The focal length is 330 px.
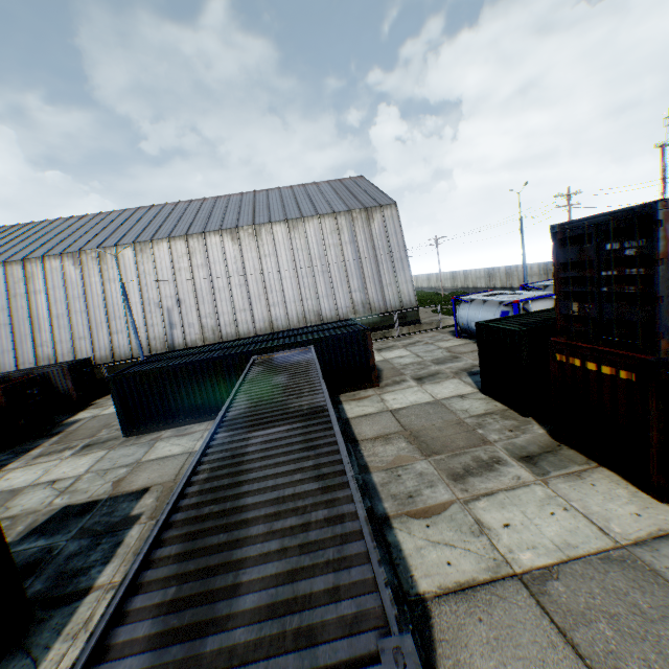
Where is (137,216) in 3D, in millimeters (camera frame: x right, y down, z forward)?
(-20562, -12272, 34906)

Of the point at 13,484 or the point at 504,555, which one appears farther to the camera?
the point at 13,484

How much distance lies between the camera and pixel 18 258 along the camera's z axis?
27719 mm

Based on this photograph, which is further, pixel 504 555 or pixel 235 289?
pixel 235 289

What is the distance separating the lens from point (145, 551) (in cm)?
365

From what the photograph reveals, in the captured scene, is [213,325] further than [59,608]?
Yes

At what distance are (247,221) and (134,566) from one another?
30.1 meters

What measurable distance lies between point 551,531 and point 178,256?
98.4 ft

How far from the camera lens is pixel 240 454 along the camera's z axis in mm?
5766

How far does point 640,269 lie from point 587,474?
4.85 metres

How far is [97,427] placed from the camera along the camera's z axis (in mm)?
17844

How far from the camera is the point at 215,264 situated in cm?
2869

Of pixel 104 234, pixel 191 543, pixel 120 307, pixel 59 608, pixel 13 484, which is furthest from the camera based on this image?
pixel 104 234

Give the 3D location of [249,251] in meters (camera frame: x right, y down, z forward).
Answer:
(-7.39, -7.20, 29.00)

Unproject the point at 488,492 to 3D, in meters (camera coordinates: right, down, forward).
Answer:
(3.67, 3.77, 7.97)

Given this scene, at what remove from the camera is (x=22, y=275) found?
27.4 meters

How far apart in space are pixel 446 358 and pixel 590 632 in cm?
1535

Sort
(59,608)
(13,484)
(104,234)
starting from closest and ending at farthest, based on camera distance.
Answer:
(59,608) < (13,484) < (104,234)

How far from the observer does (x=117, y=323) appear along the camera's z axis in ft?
90.7

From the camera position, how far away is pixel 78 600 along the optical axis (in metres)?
6.88

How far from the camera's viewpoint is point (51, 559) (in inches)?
324

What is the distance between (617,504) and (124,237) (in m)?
35.4

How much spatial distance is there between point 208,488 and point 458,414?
978cm
